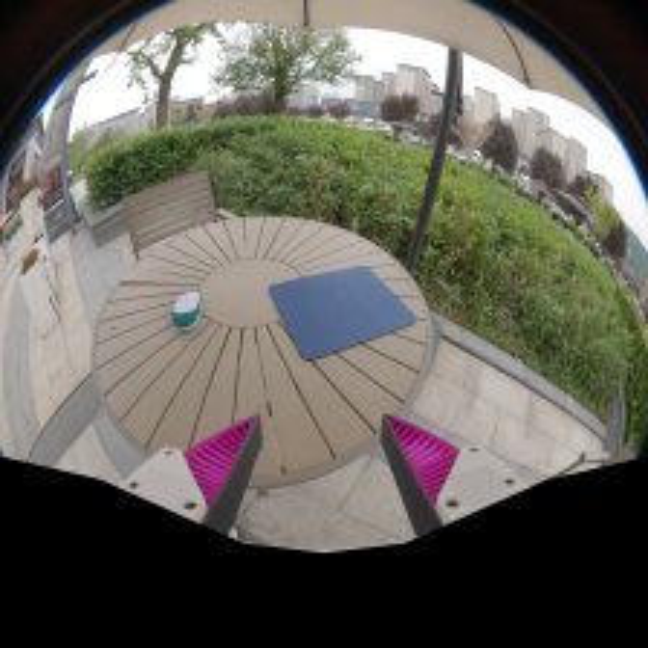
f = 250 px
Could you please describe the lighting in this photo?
Soft, overcast daylight

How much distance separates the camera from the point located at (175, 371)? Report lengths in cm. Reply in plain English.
The depth at the point located at (175, 371) is 36.1 cm.

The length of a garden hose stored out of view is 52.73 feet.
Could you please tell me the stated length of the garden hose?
The garden hose is 52.73 feet long.

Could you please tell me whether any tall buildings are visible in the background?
Yes, there are tall buildings in the background.

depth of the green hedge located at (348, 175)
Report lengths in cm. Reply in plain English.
The depth at the green hedge located at (348, 175) is 174.0 cm.

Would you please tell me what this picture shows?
A gripper with pink-lined fingers faces a round slatted outdoor table holding a blue mat and a small white and teal object, with a green hedge and buildings behind it.

